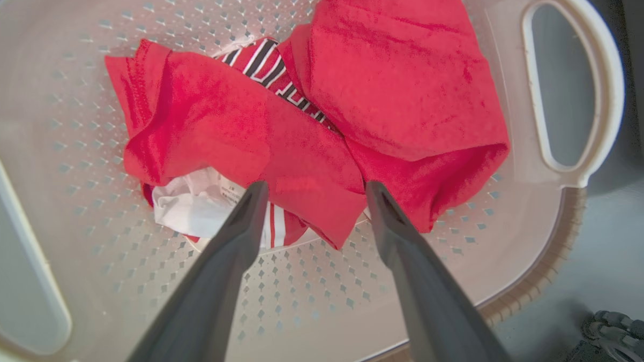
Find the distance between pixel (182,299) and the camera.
6.2 centimeters
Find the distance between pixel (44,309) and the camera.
11.9 centimeters
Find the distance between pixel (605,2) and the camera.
29.0 centimeters
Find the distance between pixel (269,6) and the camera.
17.4 centimeters
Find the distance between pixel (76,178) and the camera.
15.5 centimeters
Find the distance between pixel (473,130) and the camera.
15.4 centimeters
